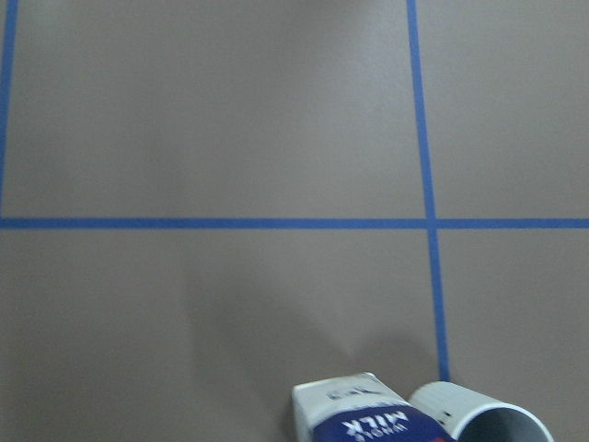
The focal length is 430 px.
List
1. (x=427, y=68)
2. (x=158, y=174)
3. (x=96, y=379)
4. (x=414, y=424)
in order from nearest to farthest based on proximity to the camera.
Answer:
1. (x=414, y=424)
2. (x=96, y=379)
3. (x=158, y=174)
4. (x=427, y=68)

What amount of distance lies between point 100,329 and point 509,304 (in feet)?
1.230

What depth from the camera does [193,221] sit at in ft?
1.312

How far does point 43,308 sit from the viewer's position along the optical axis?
380 millimetres

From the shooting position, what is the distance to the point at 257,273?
1.300 ft

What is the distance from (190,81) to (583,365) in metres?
0.463

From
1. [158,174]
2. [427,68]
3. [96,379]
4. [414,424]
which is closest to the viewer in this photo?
[414,424]

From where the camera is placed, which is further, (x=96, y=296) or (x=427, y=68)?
(x=427, y=68)

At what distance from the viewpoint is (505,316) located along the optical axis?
1.314 ft

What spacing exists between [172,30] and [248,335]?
1.026 feet

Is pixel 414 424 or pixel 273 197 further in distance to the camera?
pixel 273 197

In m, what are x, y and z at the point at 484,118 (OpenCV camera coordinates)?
(0.192, -0.107, 0.434)

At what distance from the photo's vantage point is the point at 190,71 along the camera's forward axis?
42.9 cm

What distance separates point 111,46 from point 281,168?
21.1 centimetres

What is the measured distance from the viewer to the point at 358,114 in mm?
429

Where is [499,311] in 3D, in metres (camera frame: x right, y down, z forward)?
(0.191, 0.083, 0.401)

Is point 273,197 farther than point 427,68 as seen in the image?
No

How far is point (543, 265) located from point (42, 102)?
510 mm

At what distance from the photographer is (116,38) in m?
0.431

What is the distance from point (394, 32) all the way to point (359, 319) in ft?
0.968

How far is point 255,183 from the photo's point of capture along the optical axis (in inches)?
16.19

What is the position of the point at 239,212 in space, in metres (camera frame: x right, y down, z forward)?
(-0.052, -0.011, 0.405)

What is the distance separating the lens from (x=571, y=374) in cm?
39.4
